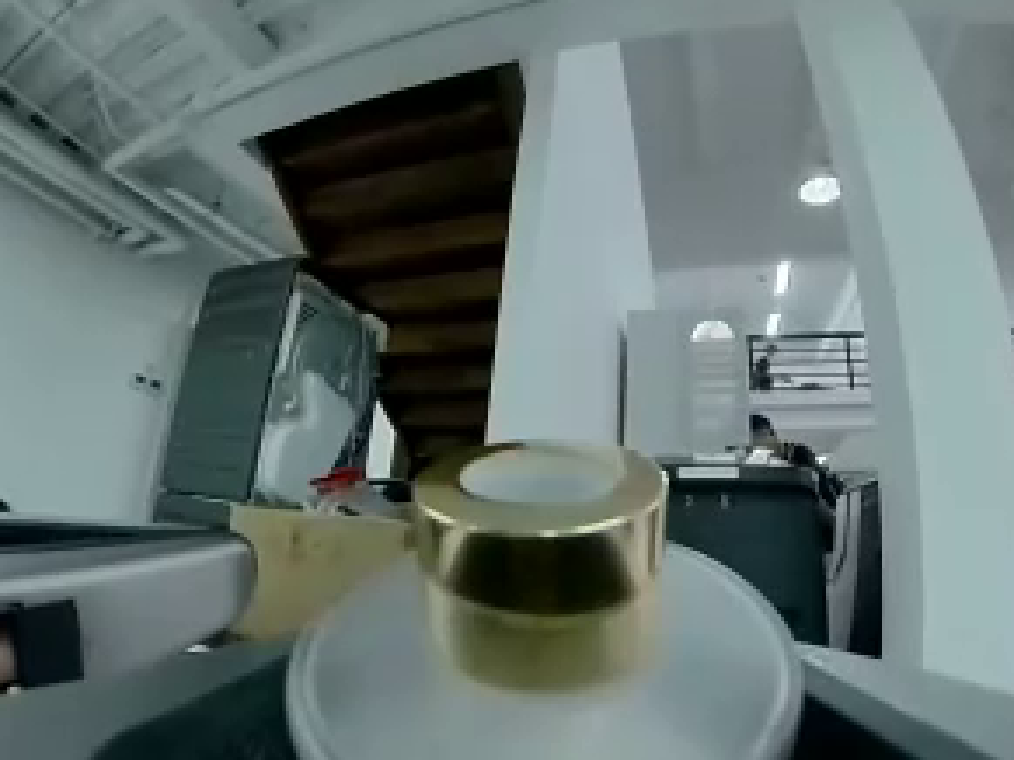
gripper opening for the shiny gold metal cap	0.027 metres
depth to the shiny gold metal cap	0.054 metres
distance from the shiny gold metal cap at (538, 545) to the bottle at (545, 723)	0.022 metres
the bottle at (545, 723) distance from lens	0.055 metres
